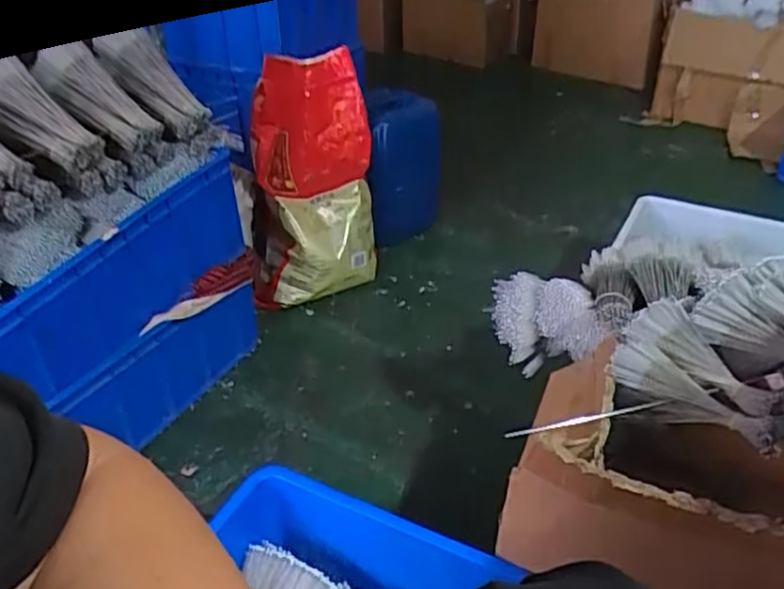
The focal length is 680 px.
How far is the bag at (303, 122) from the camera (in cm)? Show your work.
Endpoints: (311, 57), (311, 197)
Actual size ~ 32.7 cm
Size in pixels = 197 - 57 = 140 px
Depth = focal length * actual size / size in pixels = 680 * 32.7 / 140 = 158.8 cm
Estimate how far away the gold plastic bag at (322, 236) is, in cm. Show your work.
Endpoints: (365, 180), (258, 306)
Actual size ~ 40.6 cm
Size in pixels = sqrt((365 - 258)**2 + (306 - 180)**2) = 165 px
Depth = focal length * actual size / size in pixels = 680 * 40.6 / 165 = 167.3 cm
